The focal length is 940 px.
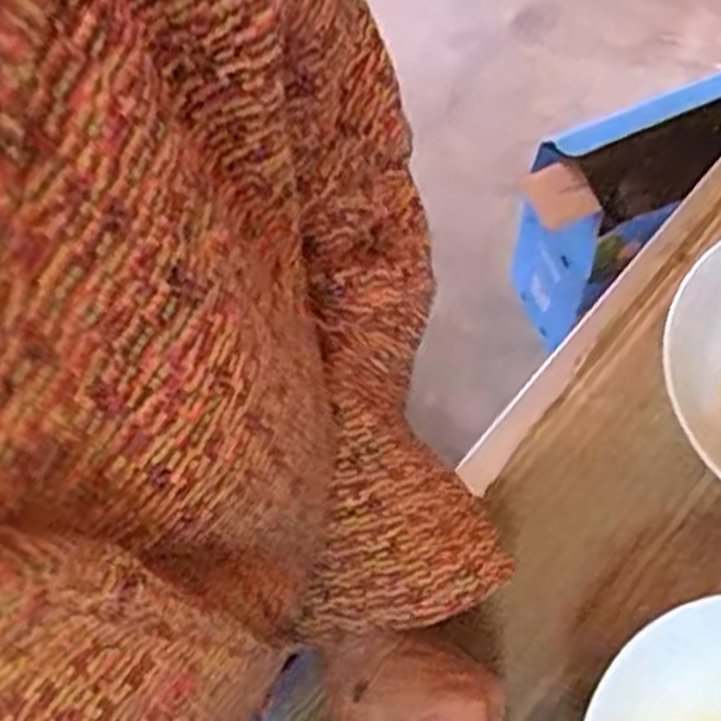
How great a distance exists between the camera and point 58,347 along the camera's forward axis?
0.18 metres

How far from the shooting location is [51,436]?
185mm

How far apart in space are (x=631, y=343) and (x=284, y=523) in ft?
0.92

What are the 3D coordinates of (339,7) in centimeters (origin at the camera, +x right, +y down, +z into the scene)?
(-0.6, -11.2, 31.6)

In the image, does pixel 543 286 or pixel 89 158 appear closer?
pixel 89 158

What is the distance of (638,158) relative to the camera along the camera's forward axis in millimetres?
1097

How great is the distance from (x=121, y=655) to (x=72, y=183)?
0.11m

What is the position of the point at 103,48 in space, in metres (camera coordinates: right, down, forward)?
(-0.048, -0.058, 0.189)

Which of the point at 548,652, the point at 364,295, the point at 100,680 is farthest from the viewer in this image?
the point at 548,652

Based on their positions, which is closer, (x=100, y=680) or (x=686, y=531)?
(x=100, y=680)

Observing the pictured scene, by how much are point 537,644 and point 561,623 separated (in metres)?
0.02

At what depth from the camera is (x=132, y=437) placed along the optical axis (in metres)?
0.20

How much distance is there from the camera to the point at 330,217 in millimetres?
367

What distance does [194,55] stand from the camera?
244 mm

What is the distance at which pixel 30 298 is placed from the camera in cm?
18.0

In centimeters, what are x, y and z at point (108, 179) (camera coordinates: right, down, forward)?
(-4.8, -3.4, 19.0)

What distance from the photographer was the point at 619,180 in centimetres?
111.7

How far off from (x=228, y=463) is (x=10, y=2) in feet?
0.38

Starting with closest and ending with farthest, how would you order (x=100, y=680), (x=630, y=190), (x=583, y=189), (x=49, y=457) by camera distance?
(x=49, y=457), (x=100, y=680), (x=583, y=189), (x=630, y=190)

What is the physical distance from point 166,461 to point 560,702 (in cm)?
29.6

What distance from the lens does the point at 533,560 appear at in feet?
1.52

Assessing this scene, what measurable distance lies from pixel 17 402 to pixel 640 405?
0.38 meters

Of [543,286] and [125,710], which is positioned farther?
[543,286]
